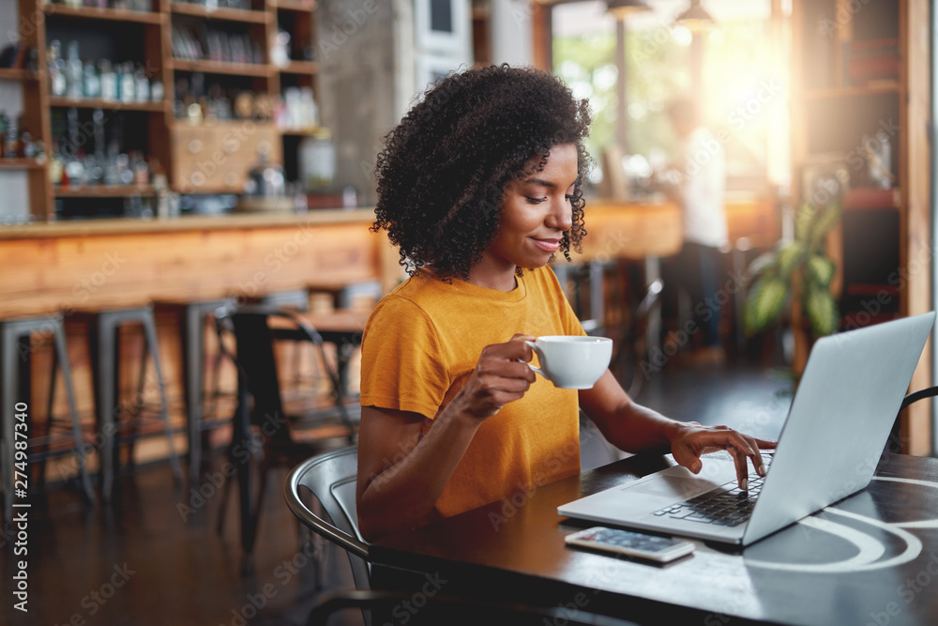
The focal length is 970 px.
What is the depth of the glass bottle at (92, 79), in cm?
622.7
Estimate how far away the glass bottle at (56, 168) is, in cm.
610.9
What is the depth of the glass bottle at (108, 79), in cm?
627.5
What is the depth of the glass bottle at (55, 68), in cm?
604.7
